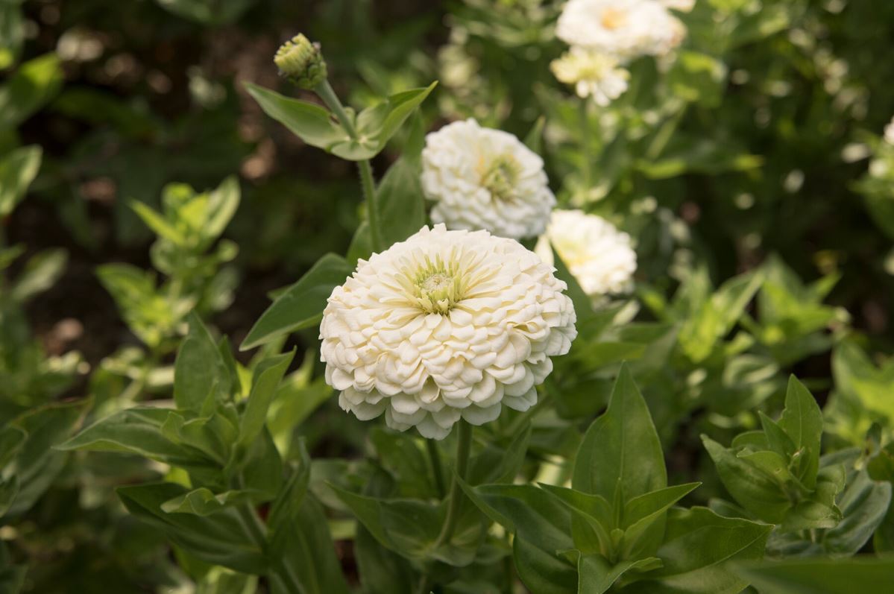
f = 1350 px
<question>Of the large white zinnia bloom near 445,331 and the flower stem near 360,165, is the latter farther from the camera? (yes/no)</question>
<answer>yes</answer>
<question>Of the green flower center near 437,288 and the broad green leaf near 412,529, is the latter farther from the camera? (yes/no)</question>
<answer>yes</answer>
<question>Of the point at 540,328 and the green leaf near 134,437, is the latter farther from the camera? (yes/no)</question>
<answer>yes</answer>
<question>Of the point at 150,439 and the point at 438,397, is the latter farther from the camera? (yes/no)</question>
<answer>no</answer>
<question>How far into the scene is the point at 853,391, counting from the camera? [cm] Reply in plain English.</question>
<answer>64 centimetres.</answer>
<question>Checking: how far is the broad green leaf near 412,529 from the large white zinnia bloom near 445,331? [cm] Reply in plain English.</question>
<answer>I get 12 centimetres.</answer>
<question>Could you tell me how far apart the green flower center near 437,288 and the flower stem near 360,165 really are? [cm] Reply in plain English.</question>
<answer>roughly 8 centimetres</answer>
